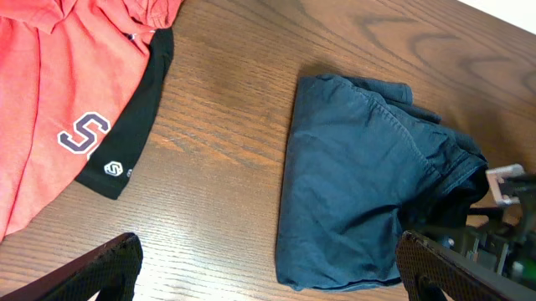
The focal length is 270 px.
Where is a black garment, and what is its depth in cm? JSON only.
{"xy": [105, 175], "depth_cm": 30.9}
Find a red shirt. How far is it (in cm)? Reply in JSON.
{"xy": [75, 42], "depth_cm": 29.7}
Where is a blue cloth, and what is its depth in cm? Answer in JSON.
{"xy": [383, 170], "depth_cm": 39.5}
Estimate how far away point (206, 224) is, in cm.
34.2
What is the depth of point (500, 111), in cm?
46.8
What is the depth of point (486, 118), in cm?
45.9
